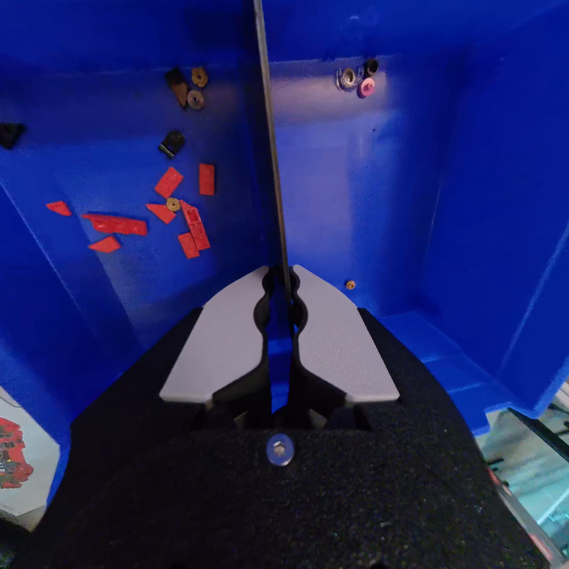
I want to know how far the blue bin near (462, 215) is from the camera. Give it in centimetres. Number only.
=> 16.6
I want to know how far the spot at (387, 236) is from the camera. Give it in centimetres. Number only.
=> 18.7
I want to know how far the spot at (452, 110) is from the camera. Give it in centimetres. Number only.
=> 15.4
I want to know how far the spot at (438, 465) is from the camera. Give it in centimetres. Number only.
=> 5.0
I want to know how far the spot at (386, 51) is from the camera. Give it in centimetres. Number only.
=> 13.1
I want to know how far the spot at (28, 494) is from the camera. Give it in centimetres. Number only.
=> 23.3
